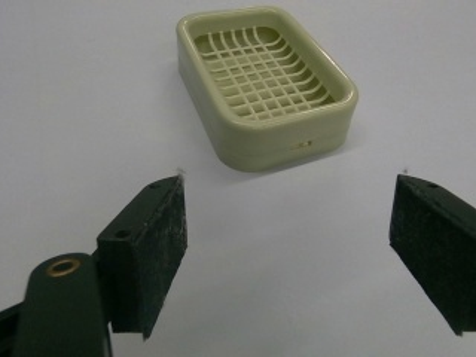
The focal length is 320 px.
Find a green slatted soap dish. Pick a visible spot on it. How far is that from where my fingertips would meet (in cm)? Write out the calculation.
Where the fingertips would meet: pixel (283, 200), depth ≈ 11.4 cm
Green slatted soap dish: pixel (274, 95), depth ≈ 20.9 cm
Forward = object depth − fingertip depth = 20.9 − 11.4 = 9.5 cm
Right of the fingertips ≈ 0.2 cm
Down from the fingertips ≈ -6.1 cm
Straight-line distance = √(forward² + right² + down²) = √(9.5² + 0.2² + (-6.1)²) = 11.3 cm
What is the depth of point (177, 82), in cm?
22.9
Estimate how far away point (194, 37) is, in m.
0.225
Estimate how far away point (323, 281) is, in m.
0.149
